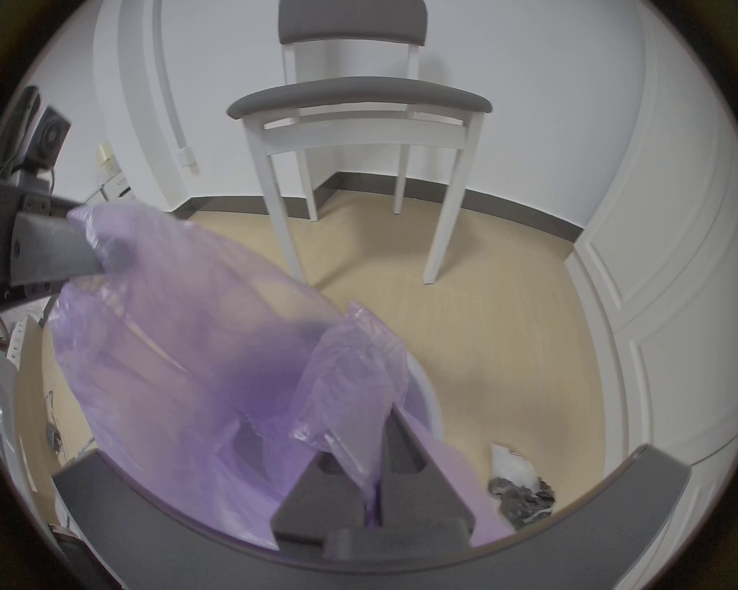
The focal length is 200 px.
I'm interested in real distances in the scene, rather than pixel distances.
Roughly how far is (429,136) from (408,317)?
0.375 m

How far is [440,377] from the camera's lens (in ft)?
1.277

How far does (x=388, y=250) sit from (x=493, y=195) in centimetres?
56.0

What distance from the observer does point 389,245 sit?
2.104ft

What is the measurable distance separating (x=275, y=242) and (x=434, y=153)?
70.7cm

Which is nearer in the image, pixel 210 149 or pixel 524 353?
pixel 524 353

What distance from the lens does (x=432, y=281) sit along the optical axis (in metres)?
0.533

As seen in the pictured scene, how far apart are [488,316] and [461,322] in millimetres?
86

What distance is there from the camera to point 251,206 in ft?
2.483

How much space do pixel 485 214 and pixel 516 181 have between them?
0.202 m

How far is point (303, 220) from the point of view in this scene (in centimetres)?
74.1

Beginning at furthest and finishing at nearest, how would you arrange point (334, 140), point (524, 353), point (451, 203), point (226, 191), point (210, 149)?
point (226, 191)
point (210, 149)
point (524, 353)
point (451, 203)
point (334, 140)

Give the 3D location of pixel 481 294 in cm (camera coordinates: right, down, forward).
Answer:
(31.4, -0.2, 51.7)

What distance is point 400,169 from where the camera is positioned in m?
0.615

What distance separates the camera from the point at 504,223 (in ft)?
2.464

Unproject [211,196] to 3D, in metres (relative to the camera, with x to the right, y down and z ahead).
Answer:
(-0.789, -0.495, 0.762)

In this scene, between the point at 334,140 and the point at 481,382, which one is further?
the point at 481,382

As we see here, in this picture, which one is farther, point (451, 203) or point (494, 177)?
point (494, 177)

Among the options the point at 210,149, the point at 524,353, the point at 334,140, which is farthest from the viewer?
the point at 210,149

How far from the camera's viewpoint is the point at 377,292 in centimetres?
52.5

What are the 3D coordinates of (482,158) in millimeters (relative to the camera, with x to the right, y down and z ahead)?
(443, -538, 618)

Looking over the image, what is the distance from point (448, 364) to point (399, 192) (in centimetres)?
60.8

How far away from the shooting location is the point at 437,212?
2.545ft
